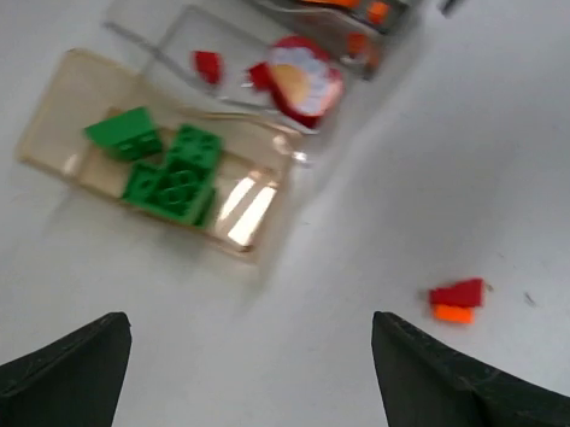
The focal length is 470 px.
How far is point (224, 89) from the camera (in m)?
0.36
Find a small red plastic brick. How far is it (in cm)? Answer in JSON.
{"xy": [207, 63], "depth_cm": 34.2}
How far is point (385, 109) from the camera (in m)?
0.35
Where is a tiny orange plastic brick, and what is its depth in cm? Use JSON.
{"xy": [453, 314], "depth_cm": 31.5}
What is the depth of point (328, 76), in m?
0.32
